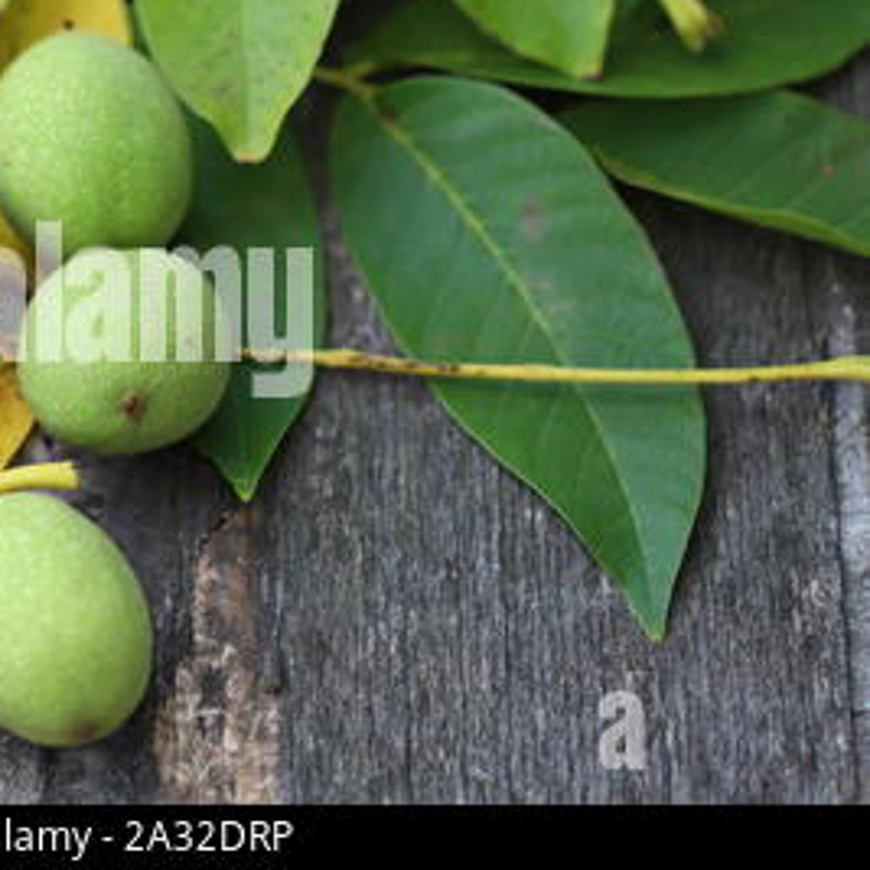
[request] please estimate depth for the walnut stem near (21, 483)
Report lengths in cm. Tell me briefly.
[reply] 47.6 centimetres from the camera.
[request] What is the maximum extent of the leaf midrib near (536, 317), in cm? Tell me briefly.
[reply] 10.6 centimetres or so.
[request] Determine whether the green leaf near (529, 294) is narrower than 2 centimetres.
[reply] nope
